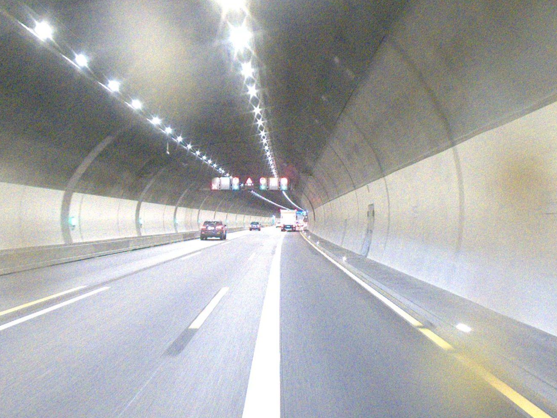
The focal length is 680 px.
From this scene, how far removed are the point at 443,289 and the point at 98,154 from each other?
104 feet

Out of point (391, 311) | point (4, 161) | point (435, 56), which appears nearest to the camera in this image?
point (391, 311)

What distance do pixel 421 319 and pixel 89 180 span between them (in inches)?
1430

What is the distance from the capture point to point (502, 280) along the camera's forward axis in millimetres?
11414

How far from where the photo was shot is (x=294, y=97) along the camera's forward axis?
3046 centimetres

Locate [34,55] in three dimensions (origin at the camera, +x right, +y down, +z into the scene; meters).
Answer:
(-8.71, -5.21, 24.81)

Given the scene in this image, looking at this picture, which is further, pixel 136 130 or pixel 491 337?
pixel 136 130

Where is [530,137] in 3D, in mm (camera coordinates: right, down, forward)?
(3811, -1028, 10271)

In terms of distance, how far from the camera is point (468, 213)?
46.4 ft

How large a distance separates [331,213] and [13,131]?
2938cm

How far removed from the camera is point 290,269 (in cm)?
2198

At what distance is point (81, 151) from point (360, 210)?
16495 millimetres

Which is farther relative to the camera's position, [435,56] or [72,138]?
[72,138]

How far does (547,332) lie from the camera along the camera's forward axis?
8727mm

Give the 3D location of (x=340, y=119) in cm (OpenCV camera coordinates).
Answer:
(242, -331, 2652)

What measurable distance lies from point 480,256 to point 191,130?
40.4 m

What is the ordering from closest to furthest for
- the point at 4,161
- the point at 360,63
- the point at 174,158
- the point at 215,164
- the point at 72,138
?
the point at 360,63
the point at 4,161
the point at 72,138
the point at 174,158
the point at 215,164

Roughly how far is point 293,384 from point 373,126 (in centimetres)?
1633

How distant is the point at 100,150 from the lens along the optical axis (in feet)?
138

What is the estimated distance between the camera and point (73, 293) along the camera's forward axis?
14.7m

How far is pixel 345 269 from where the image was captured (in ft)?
72.3

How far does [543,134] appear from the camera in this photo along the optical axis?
9897 mm

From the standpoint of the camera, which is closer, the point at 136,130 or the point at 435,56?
the point at 435,56
